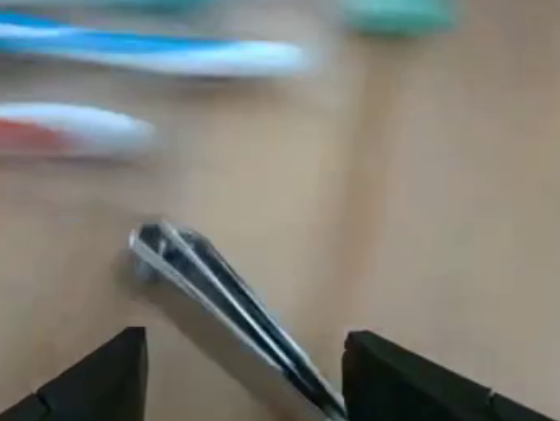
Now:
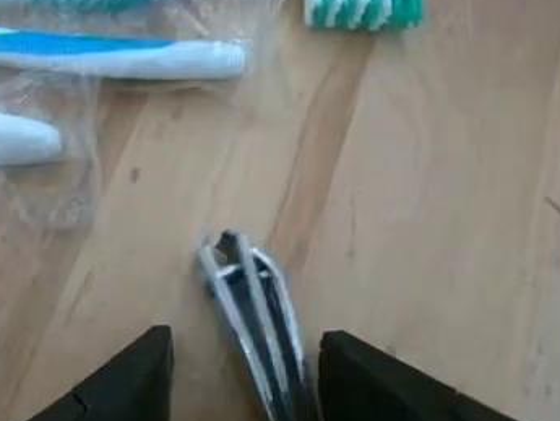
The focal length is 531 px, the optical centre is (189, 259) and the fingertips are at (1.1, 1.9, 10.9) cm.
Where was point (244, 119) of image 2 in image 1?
[302, 114]
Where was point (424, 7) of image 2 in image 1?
[449, 13]
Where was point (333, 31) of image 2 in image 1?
[376, 34]
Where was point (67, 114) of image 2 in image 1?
[144, 108]
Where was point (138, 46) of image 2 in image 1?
[210, 46]
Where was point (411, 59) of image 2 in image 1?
[441, 62]
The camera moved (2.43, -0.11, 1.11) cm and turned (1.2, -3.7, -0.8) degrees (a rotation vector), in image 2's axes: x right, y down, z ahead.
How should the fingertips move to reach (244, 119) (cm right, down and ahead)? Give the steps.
Same point in image 1: (302, 114)
Lens distortion: small
Without the rotation = (302, 114) rotated by (-1.2, 3.7, 0.8) degrees = (340, 125)
Disparity in x = 340 - 244 = 96 px
Pixels from centre = 340 - 189 = 151 px
Depth = (focal length * move right - pixels from centre * move ahead) / disparity = (531 * 2.43 - 151 * 1.11) / 96 = (1290.33 - 167.61) / 96 = 1122.72 / 96 = 11.7 cm
Right of the camera = (x - centre x) * depth / focal length = (244 - 189) * 11.7 / 531 = 1.2 cm
Down from the camera = (y - centre y) * depth / focal length = (119 - 259) * 11.7 / 531 = -3.1 cm
From the fingertips = (right, down, depth) - fingertips = (1.2, -3.1, 11.7) - (1.1, 1.9, 10.9) = (0.1, -5.0, 0.8) cm
Between the fingers? no
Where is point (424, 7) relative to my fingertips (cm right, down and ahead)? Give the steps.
Same point in image 1: (449, 13)
Lens distortion: small
Without the rotation = (449, 13) rotated by (-1.2, 3.7, 0.8) degrees = (494, 22)
Disparity in x = 494 - 424 = 70 px
Pixels from centre = 494 - 189 = 305 px
Depth = (focal length * move right - pixels from centre * move ahead) / disparity = (531 * 2.43 - 305 * 1.11) / 70 = (1290.33 - 338.55) / 70 = 951.78 / 70 = 13.6 cm
Right of the camera = (x - centre x) * depth / focal length = (424 - 189) * 13.6 / 531 = 6.0 cm
Down from the camera = (y - centre y) * depth / focal length = (7 - 259) * 13.6 / 531 = -6.5 cm
From the fingertips = (right, down, depth) - fingertips = (6.0, -6.5, 13.6) - (1.1, 1.9, 10.9) = (4.9, -8.4, 2.7) cm
Between the fingers? no
